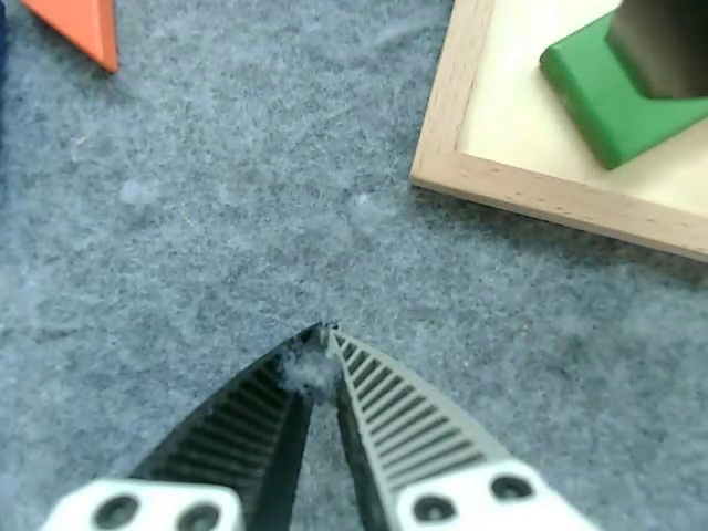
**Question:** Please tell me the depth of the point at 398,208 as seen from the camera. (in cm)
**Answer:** 13.4 centimeters

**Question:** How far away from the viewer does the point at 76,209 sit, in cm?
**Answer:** 13.7 centimeters

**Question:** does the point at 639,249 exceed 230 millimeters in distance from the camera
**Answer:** No

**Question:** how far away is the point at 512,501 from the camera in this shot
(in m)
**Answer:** 0.072 meters

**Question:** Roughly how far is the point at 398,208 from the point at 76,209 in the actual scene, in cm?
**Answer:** 8.8 centimeters

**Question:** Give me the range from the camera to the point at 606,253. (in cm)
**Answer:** 13.1 centimeters

